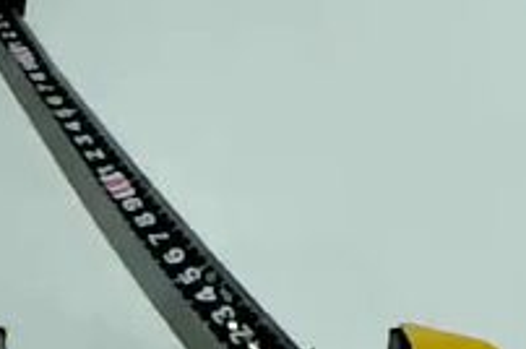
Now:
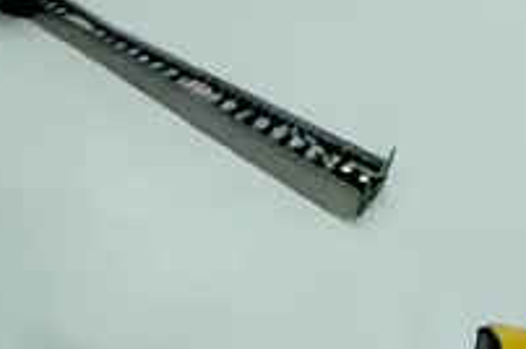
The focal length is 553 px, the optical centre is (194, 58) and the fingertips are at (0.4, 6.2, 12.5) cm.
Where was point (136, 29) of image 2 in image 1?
[79, 82]
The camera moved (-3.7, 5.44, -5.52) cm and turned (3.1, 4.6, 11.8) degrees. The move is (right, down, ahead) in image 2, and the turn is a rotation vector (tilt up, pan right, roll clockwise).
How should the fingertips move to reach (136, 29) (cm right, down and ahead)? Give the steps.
In image 1: (79, 82)
Lens distortion: small
Without the rotation = (79, 82) rotated by (-3.1, -4.6, -11.8) degrees = (42, 141)
Shift in y = 141 − 29 = 112 px
Pixels from centre = 141 − 58 = 83 px
Depth = (focal length × move down − pixels from centre × move ahead) / shift = (553 × 5.44 − 83 × (-5.52)) / 112 = (3008.32 − (-458.16)) / 112 = 3466.48 / 112 = 31.0 cm
Right of the camera = (x − centre x) × depth / focal length = (136 − 194) × 31.0 / 553 = -3.3 cm
Down from the camera = (y − centre y) × depth / focal length = (29 − 58) × 31.0 / 553 = -1.6 cm
Offset = (right, down, depth) − fingertips = (-3.3, -1.6, 31.0) − (0.4, 6.2, 12.5) = (-3.7, -7.8, 18.5) cm
Would closing now pinch that exact spot? no
